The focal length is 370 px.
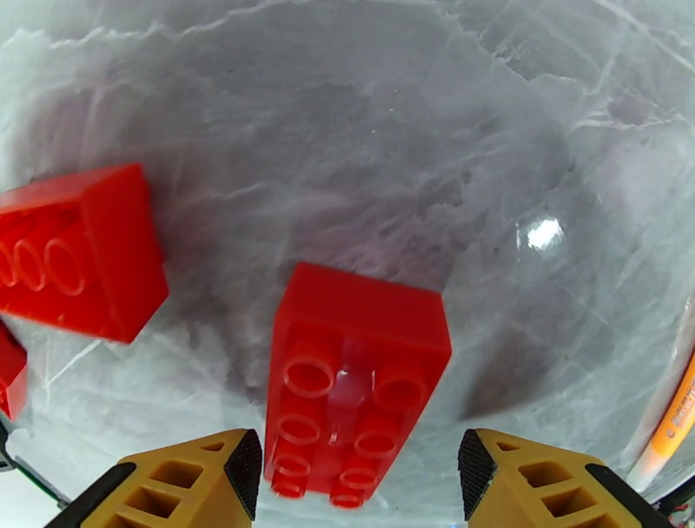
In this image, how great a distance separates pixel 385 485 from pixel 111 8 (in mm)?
168

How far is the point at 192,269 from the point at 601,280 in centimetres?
9.6

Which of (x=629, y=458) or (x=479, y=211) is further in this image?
(x=629, y=458)

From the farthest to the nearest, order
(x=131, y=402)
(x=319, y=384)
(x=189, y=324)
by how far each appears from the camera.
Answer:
(x=131, y=402), (x=189, y=324), (x=319, y=384)

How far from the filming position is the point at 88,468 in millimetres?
168

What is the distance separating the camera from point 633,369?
8.5cm

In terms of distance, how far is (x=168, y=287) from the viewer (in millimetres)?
82

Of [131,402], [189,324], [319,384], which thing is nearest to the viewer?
[319,384]

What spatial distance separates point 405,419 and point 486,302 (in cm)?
3.1

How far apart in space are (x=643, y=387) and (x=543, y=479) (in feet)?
0.194

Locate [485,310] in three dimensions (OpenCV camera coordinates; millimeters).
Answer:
(28, 10, 78)

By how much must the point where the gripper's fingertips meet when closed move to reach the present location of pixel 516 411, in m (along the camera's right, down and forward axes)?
(0.045, -0.006, 0.005)

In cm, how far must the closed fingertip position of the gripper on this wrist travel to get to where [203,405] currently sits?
5.4

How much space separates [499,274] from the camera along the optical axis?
0.074 metres

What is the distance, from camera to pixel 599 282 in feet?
0.238

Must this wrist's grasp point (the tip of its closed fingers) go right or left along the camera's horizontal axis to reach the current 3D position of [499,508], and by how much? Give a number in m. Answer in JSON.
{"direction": "right", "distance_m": 0.028}

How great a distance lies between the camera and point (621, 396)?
3.60 inches

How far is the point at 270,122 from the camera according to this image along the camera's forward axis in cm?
6.2

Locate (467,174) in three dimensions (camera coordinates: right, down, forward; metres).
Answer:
(0.020, -0.017, 0.064)

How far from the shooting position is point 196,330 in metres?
0.088

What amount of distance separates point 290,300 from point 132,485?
5.3 centimetres

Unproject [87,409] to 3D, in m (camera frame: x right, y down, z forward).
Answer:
(-0.124, 0.066, 0.121)

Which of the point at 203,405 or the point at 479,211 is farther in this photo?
the point at 203,405

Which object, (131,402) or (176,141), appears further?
(131,402)

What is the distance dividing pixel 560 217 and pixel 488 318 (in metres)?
0.028

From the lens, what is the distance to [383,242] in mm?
72

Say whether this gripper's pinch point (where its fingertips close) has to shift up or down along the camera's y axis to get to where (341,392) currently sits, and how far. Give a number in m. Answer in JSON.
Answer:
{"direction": "up", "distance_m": 0.026}
